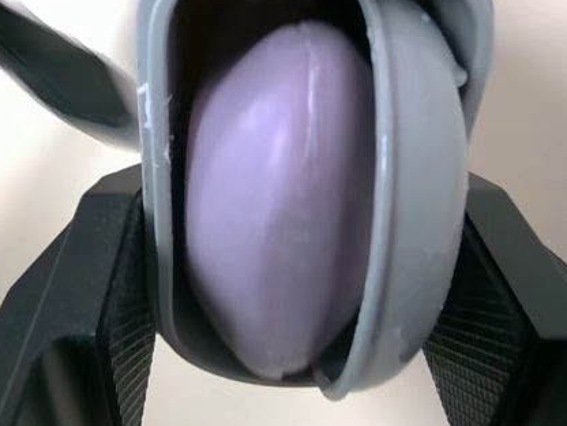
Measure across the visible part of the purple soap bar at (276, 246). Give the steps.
Physical size ~ 4.3 cm
Edge pixels: (271, 378), (286, 28)
Size in the image = sqrt((286 - 271)**2 + (378 - 28)**2) = 350 px
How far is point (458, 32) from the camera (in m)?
0.065
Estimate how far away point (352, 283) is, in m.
0.061
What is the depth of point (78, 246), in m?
0.065
